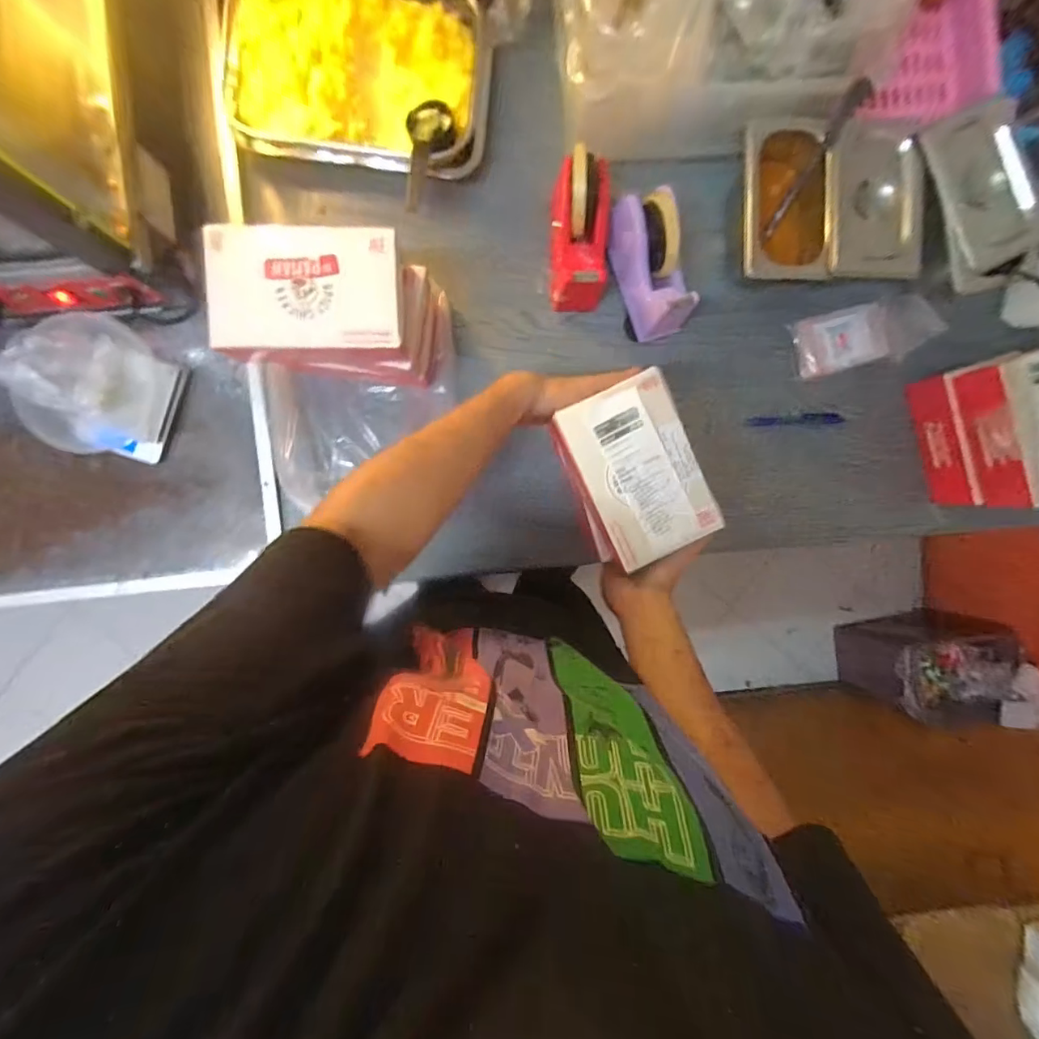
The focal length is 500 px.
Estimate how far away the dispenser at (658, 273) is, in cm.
61.2
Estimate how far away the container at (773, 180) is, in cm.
60.5
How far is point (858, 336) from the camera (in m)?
0.66
